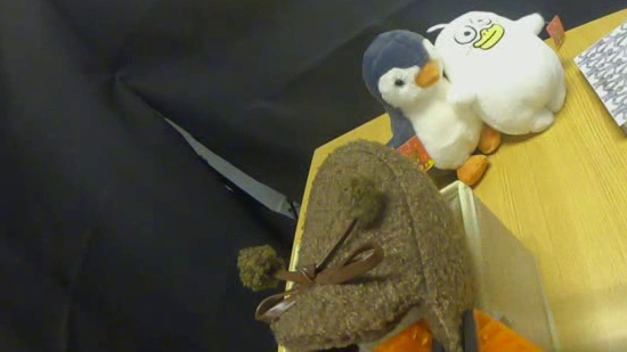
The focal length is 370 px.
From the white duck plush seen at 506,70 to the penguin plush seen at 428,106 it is eleven centimetres.
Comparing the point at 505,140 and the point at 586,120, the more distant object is the point at 505,140.
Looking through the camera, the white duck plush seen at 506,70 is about thirty-eight centimetres away.
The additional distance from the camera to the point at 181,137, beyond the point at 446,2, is thirty-six centimetres.
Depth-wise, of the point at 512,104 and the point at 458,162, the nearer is the point at 512,104.
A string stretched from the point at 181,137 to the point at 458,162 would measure seventy-seven centimetres.
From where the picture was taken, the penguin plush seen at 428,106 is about forty-three centimetres away.
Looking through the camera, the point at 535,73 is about thirty-seven centimetres away.
